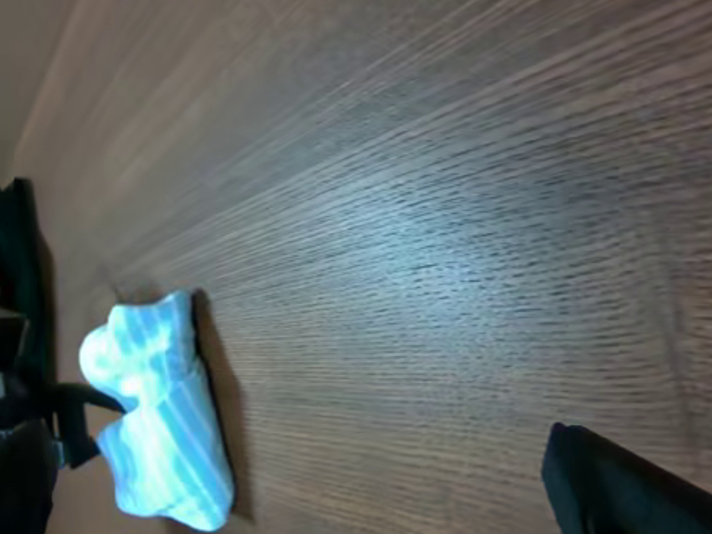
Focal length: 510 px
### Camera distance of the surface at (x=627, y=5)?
12.3 cm

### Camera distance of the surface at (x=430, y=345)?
17.5 cm

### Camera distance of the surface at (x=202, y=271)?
28.8 cm

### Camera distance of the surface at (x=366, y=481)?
20.6 cm

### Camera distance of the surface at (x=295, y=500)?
24.3 cm

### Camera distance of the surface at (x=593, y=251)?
13.5 cm

